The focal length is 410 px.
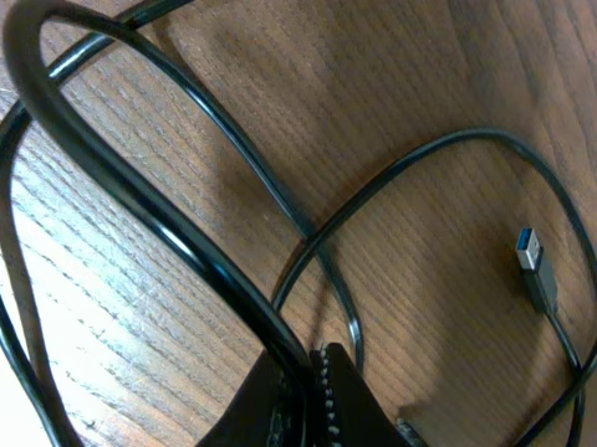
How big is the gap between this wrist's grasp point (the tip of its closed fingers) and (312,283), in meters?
0.053

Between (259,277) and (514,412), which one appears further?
(514,412)

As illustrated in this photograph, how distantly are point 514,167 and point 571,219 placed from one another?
0.042m

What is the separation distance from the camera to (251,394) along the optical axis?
68mm

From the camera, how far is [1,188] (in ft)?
0.370

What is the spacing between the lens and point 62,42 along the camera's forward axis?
0.108m

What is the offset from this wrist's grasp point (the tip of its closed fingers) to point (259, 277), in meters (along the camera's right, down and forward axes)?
(-0.014, -0.015, 0.045)

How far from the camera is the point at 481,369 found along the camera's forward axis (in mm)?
180

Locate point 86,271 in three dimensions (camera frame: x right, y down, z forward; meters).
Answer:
(-0.065, 0.015, 0.125)

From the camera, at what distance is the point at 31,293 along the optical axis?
0.402 feet

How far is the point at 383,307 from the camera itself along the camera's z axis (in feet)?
0.515

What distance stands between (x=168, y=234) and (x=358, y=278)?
10.0 centimetres

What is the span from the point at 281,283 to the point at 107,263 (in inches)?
2.21

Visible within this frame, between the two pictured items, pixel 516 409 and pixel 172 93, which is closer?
pixel 172 93

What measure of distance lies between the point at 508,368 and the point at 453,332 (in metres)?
0.041

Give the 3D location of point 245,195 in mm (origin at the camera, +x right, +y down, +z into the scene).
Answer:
(-17, -9, 131)

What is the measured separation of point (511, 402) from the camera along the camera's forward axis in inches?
7.53

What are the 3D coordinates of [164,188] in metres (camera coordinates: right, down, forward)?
(-0.041, -0.011, 0.124)

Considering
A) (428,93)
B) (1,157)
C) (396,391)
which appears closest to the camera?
(1,157)

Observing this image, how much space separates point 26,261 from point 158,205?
0.084 meters

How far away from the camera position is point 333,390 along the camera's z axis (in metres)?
0.070

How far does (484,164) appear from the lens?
0.152 metres

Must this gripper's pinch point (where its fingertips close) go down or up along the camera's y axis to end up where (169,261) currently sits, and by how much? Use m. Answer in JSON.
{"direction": "up", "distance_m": 0.022}

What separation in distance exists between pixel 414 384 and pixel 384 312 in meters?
0.040

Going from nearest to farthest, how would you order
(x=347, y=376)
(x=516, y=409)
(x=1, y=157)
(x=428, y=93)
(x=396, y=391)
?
(x=347, y=376) < (x=1, y=157) < (x=428, y=93) < (x=396, y=391) < (x=516, y=409)

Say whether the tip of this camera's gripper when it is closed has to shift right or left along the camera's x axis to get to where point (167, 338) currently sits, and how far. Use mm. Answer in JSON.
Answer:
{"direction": "left", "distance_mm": 45}
